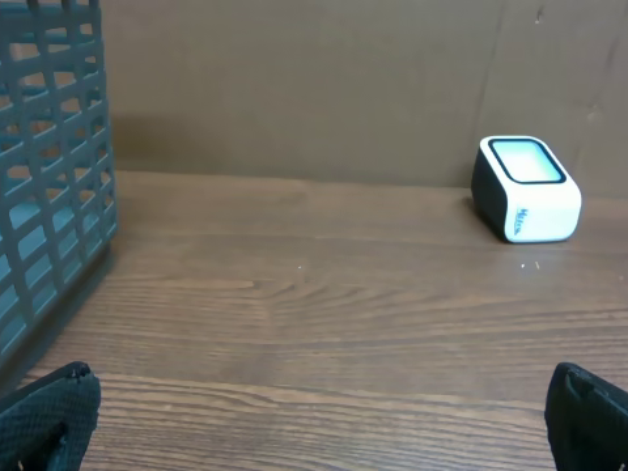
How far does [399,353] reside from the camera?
0.33 meters

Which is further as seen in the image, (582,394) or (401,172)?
(401,172)

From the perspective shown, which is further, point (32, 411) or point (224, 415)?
point (224, 415)

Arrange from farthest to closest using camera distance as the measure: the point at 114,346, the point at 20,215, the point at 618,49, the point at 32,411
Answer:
1. the point at 618,49
2. the point at 114,346
3. the point at 20,215
4. the point at 32,411

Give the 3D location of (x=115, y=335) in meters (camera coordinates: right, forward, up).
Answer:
(-0.160, 0.343, -0.081)

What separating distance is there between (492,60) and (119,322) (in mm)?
518

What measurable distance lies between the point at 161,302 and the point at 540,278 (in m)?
0.37

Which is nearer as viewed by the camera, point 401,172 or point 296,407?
point 296,407

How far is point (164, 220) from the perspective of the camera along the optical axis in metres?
0.51

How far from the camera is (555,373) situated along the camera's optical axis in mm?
92

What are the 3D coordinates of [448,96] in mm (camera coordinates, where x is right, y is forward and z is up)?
(178, 560, 185)

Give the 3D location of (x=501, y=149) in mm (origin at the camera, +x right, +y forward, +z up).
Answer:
(224, 504, 102)

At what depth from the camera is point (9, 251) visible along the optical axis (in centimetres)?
25.5

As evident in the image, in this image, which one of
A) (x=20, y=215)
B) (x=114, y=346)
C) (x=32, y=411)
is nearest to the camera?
(x=32, y=411)

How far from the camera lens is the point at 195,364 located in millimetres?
318

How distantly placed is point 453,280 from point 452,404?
0.15 meters

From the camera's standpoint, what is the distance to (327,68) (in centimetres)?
56.1

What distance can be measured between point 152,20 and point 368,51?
0.937 ft

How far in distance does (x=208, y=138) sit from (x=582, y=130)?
520 mm

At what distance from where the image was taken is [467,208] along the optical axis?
21.79 inches

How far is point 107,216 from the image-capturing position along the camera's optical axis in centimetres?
38.5

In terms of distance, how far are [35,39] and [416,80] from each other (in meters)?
0.43

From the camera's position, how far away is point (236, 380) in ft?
1.01
